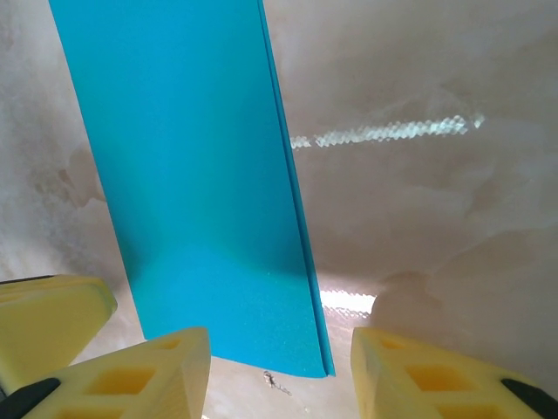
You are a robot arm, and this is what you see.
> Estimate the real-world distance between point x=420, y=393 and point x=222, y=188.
roughly 80mm
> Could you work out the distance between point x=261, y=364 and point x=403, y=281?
roughly 68mm
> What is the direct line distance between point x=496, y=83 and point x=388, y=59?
roughly 22mm
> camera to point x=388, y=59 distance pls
roughly 75mm
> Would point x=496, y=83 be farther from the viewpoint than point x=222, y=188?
no
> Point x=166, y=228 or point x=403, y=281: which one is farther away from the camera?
point x=166, y=228
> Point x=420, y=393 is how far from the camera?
roughly 59mm
